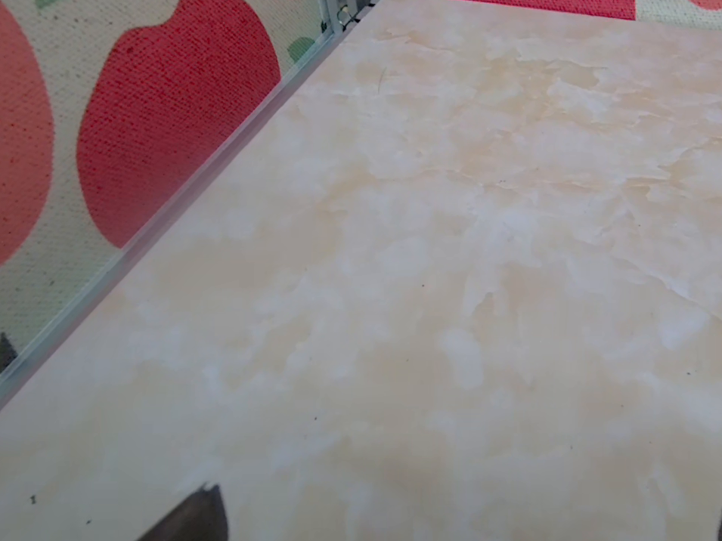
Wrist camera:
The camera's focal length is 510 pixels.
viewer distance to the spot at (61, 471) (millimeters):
203
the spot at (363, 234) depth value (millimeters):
246
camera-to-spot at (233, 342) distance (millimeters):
222
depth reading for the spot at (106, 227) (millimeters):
326
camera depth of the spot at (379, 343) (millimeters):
208
